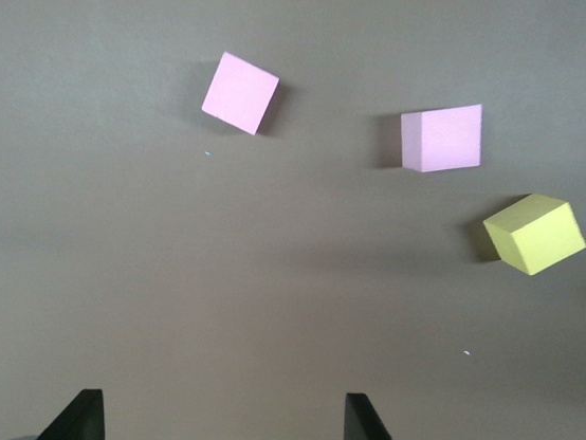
Query: how wide would u say the pink block at pixel [240, 93] is
A rough figure will do.
Result: The width across the pink block at pixel [240, 93] works out to 6 cm.
Query: camera to the pink block at pixel [240, 93] distance pls
A rough figure will do.
Result: The distance between the lens and the pink block at pixel [240, 93] is 40 cm.
